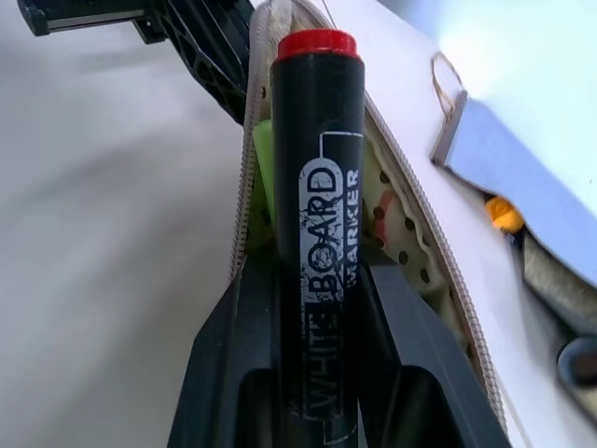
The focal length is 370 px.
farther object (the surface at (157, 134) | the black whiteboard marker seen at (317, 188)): The surface at (157, 134).
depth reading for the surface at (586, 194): 0.557 m.
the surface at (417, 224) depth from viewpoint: 0.095 m.
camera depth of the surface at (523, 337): 0.289 m.
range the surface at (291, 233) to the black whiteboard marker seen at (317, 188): 0.011 m.
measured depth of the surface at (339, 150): 0.069 m.
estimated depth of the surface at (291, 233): 0.073 m.
